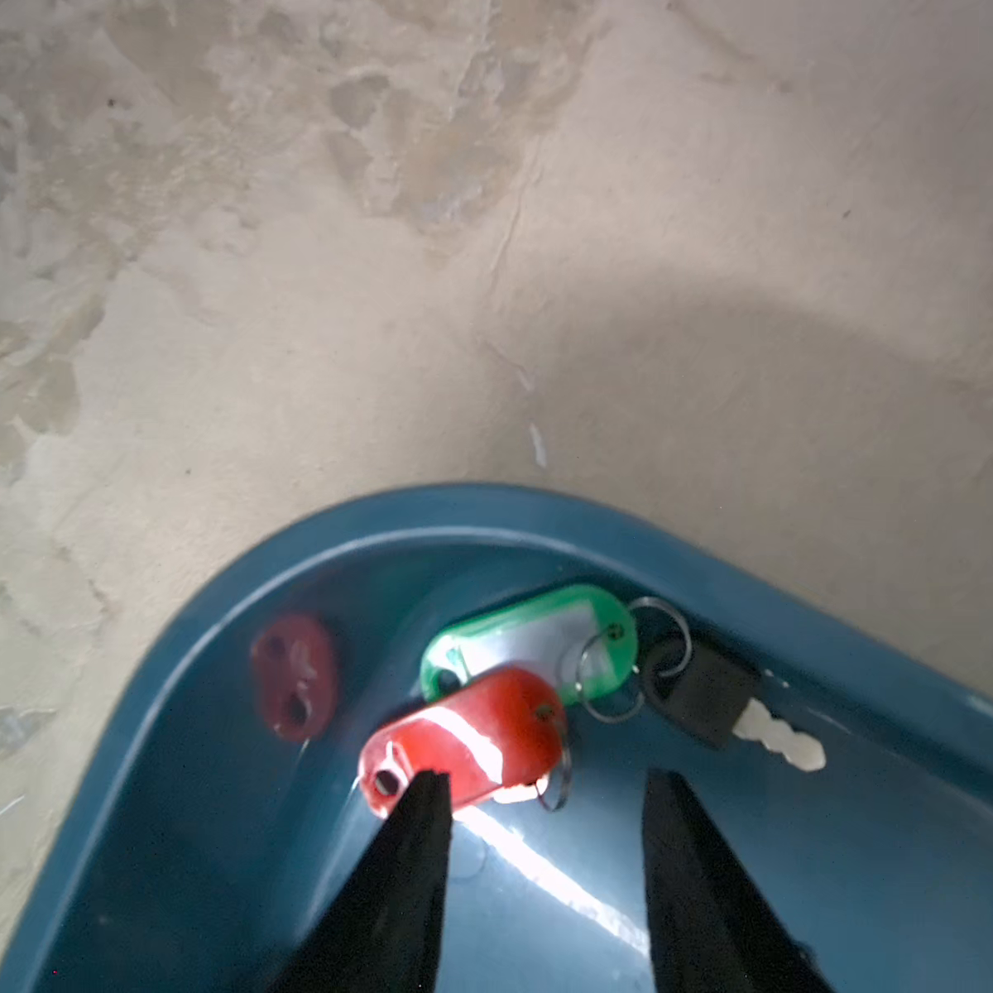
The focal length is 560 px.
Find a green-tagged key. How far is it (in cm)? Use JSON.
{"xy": [526, 640], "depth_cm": 11.9}
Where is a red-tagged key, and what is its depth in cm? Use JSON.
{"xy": [466, 748], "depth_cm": 11.8}
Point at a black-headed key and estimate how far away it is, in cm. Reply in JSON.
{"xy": [708, 691], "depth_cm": 11.4}
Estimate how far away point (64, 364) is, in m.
0.147
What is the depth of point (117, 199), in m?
0.146
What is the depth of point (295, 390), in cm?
13.8
